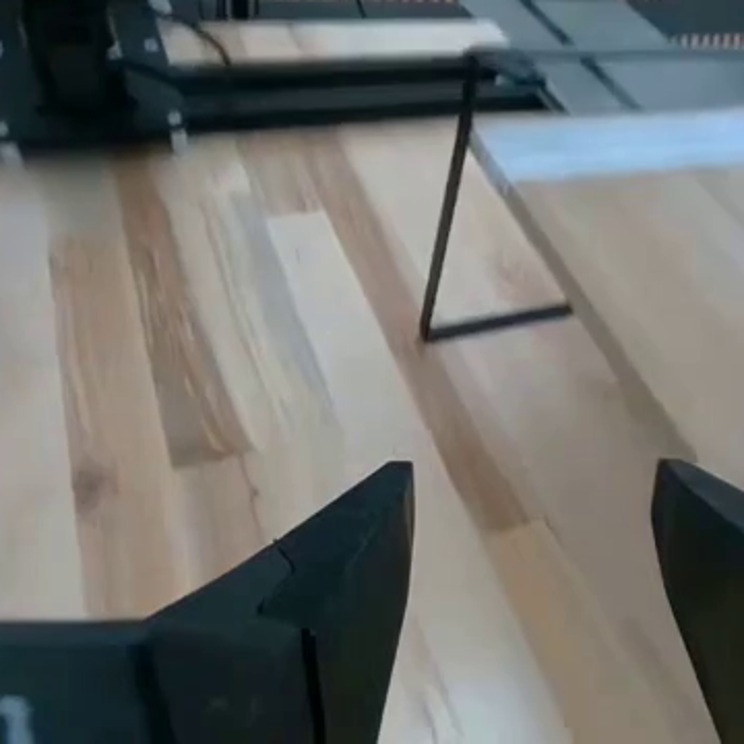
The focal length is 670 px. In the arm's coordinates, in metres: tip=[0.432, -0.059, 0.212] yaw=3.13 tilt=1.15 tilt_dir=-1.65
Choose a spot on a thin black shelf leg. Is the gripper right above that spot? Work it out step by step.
Thin black shelf leg: at (447, 207)
Where the gripper would land: below the picture
Offset right in the picture ~ -0.012 m
Offset up in the picture ~ 0.240 m
Picture right, in the arm's axes = (cos(yaw), sin(yaw)) = (cos(3.13), sin(3.13)) = (-1.000, 0.012)
Picture up, in the arm's axes = (-sin(yaw), cos(yaw)) = (-0.012, -1.000)
Move = offset right * picture right + offset up * picture up = -0.012 * (-1.000, 0.012) + 0.240 * (-0.012, -1.000) = (0.009, -0.240) m
Goal = tip + move = (0.432, -0.059) + (0.009, -0.240) = (0.441, -0.299) m
Length of the move = sqrt(0.009**2 + (-0.240)**2) = 0.240 m
Lined up (within 0.02 m)? 0.240 >= 0.02, so no
